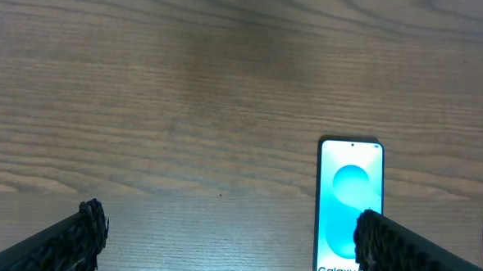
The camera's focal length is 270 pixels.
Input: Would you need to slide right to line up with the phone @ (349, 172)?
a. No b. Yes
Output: b
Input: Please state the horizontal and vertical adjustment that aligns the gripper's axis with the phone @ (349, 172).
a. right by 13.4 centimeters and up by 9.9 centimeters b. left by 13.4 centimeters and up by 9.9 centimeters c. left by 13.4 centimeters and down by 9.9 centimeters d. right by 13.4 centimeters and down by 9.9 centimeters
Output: d
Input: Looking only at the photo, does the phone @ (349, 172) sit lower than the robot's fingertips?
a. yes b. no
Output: b
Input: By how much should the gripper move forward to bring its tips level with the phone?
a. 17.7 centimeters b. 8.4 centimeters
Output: a
